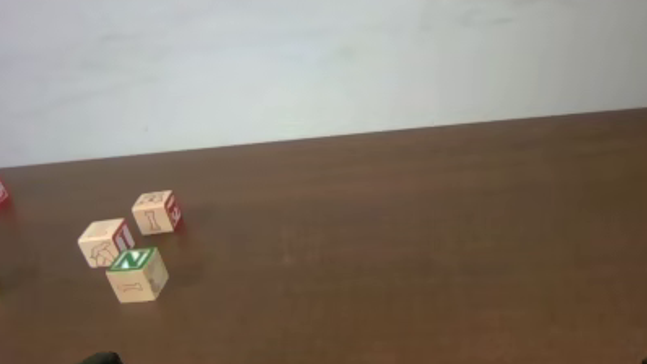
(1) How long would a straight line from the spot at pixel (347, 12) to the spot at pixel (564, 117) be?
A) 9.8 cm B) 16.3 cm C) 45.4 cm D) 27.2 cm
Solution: D)
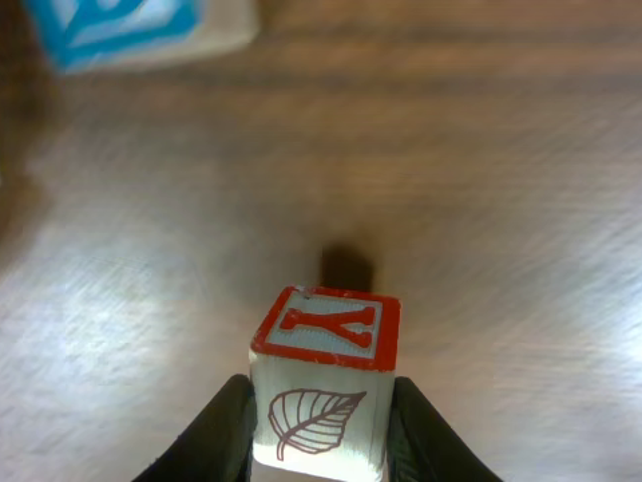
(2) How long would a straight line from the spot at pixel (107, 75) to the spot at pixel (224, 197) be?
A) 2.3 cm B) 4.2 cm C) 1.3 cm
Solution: B)
